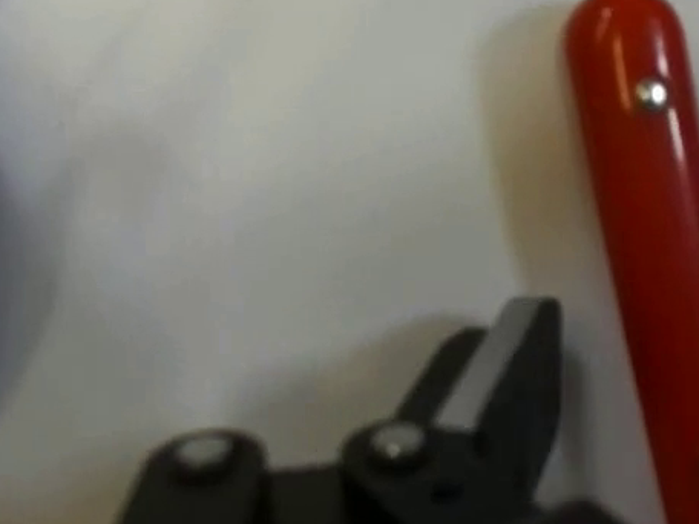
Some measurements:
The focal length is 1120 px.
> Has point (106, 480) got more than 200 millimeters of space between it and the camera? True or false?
false
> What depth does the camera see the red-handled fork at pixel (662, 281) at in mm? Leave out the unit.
157
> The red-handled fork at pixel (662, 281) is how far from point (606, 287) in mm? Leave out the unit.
12
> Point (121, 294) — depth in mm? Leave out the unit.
169
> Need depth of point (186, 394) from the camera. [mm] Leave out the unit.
168
